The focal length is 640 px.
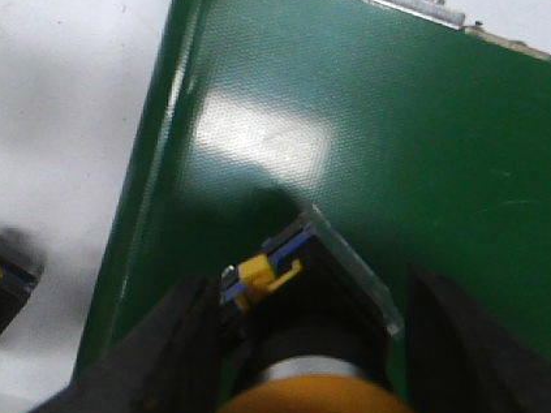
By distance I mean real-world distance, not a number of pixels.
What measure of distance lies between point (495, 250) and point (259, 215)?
2.88 inches

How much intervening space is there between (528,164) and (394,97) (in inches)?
1.87

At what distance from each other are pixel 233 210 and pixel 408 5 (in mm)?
75

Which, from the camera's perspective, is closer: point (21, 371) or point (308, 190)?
point (308, 190)

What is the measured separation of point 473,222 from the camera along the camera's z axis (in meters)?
0.19

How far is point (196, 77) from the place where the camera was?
169 millimetres

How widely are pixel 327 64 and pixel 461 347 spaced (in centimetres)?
9.7

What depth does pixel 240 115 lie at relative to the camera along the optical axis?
0.17 metres

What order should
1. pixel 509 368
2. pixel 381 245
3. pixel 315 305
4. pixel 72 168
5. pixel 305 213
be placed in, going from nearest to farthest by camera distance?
pixel 509 368
pixel 315 305
pixel 305 213
pixel 381 245
pixel 72 168

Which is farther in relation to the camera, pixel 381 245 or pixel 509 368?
pixel 381 245

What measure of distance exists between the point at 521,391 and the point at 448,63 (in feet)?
0.39

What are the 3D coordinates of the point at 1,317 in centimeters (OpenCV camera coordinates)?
(-8.2, 3.3, 20.1)

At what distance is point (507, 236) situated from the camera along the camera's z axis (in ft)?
0.63

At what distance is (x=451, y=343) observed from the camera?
0.343ft

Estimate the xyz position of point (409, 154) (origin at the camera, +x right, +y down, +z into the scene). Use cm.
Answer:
(3.9, -1.5, 18.2)

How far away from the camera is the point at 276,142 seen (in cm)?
17.5

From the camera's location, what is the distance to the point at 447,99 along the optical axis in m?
0.18

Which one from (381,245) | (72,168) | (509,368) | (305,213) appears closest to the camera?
(509,368)

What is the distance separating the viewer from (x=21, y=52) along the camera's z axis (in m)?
0.22

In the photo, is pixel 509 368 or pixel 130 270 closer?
pixel 509 368

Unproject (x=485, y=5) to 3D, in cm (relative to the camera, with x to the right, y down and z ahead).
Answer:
(8.5, -8.1, 25.2)

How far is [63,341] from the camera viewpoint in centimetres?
24.4

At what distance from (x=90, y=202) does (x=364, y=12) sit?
0.12 m
